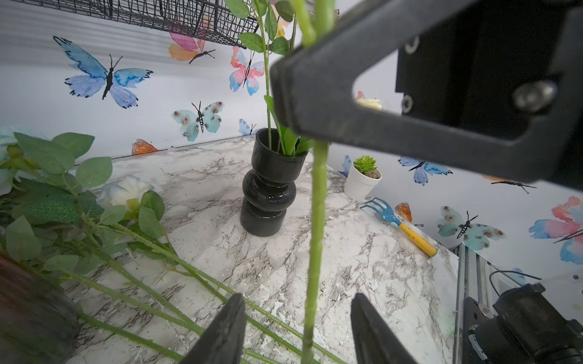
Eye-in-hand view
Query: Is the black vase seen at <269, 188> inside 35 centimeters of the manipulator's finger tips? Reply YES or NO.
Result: YES
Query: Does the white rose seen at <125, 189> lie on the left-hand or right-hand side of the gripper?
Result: left
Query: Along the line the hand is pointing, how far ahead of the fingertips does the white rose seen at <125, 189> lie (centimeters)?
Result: 23.0 centimeters
